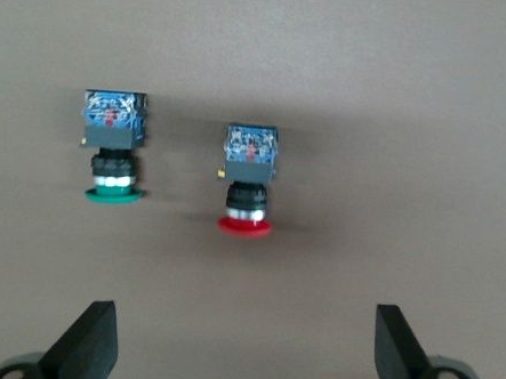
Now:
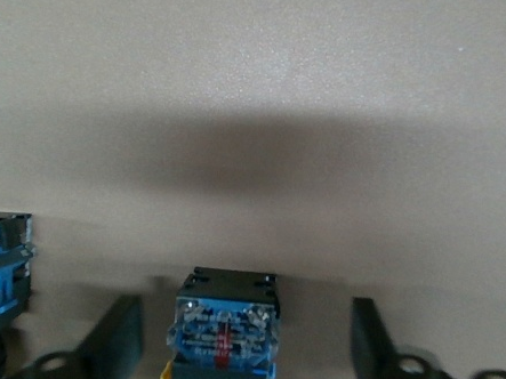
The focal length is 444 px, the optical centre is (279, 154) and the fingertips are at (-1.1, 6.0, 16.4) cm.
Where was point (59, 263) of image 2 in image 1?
[160, 120]
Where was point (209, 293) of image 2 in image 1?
[244, 124]
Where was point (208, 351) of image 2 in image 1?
[243, 153]
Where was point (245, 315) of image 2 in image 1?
[261, 135]
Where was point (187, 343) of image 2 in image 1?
[233, 149]
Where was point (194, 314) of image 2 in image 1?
[237, 134]
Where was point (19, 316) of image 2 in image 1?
[138, 149]
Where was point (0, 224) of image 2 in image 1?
[137, 95]
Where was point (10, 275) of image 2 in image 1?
[140, 122]
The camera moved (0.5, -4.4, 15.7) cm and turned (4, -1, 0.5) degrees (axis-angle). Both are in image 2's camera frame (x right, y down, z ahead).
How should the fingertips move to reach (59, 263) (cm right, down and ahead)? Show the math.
In image 1: (160, 120)
Lens distortion: small
Corrected for the turn = (160, 120) rotated by (-4, 1, -0.5) degrees = (168, 152)
Parallax in y = 152 - 263 = -111 px
Pixels from centre = 152 - 154 = -2 px
Depth = (focal length * move down - pixels from centre * move ahead) / parallax = (444 * (-4.4) - (-2) * 15.7) / (-111) = (-1953.6 - (-31.4)) / (-111) = -1922.2 / (-111) = 17.3 cm
Right of the camera = (x - centre x) * depth / focal length = (59 - 279) * 17.3 / 444 = -8.6 cm
Down from the camera = (y - centre y) * depth / focal length = (263 - 154) * 17.3 / 444 = 4.2 cm
From the fingertips = (right, down, depth) - fingertips = (-8.6, 4.2, 17.3) - (-1.1, 6.0, 16.4) = (-7.5, -1.8, 0.9) cm
Would the fingertips close on that exact spot? no
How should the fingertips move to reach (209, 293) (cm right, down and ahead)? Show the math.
In image 1: (244, 124)
Lens distortion: small
Corrected for the turn = (244, 124) rotated by (-4, 1, -0.5) degrees = (252, 155)
Parallax in y = 155 - 293 = -138 px
Pixels from centre = 155 - 154 = 1 px
Depth = (focal length * move down - pixels from centre * move ahead) / parallax = (444 * (-4.4) - 1 * 15.7) / (-138) = (-1953.6 - 15.7) / (-138) = -1969.3 / (-138) = 14.3 cm
Right of the camera = (x - centre x) * depth / focal length = (209 - 279) * 14.3 / 444 = -2.3 cm
Down from the camera = (y - centre y) * depth / focal length = (293 - 154) * 14.3 / 444 = 4.5 cm
From the fingertips = (right, down, depth) - fingertips = (-2.3, 4.5, 14.3) - (-1.1, 6.0, 16.4) = (-1.2, -1.5, -2.1) cm
Would the fingertips close on that exact spot? maybe
